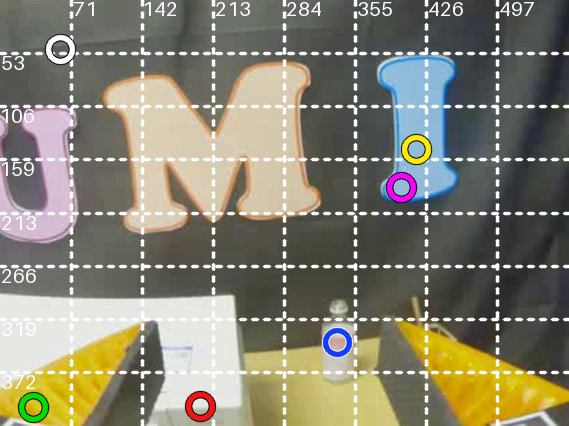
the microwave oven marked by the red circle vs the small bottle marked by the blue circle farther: the small bottle
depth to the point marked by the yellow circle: 31.2 in
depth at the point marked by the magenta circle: 32.1 in
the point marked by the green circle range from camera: 3.4 in
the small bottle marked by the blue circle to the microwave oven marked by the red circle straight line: 15.1 in
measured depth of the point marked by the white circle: 26.2 in
